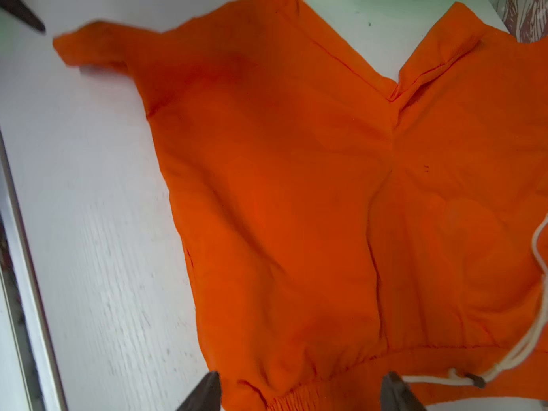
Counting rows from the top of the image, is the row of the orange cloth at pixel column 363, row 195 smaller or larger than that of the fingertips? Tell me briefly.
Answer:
The row number is smaller for the orange cloth at pixel column 363, row 195.
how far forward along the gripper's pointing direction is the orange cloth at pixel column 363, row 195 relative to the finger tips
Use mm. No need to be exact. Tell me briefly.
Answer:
218 millimeters ahead.
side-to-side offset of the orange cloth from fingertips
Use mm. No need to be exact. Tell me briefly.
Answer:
70 millimeters right, more or less.
